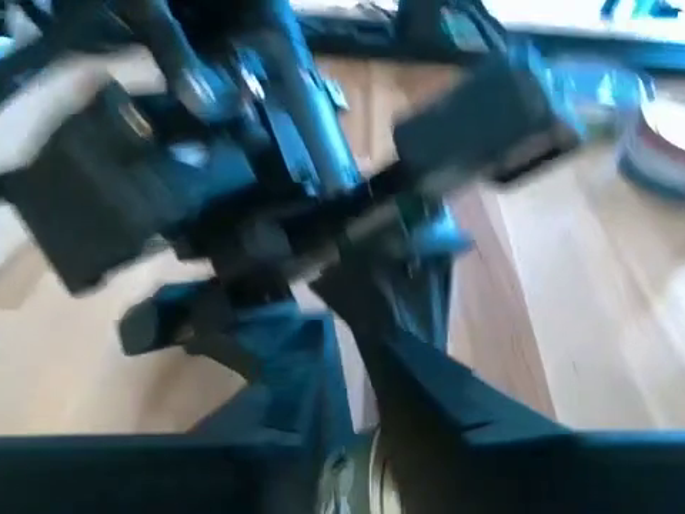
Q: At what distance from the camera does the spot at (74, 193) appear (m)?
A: Close to 0.100 m.
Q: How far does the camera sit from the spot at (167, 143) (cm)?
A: Looks like 10.5 cm.
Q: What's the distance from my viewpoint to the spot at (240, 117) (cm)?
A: About 13.2 cm from the camera.
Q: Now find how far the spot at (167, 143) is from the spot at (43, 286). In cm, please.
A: Looks like 19.1 cm.
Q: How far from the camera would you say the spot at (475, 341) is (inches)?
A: 9.5 in or so.
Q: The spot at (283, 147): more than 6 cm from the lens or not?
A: Yes.
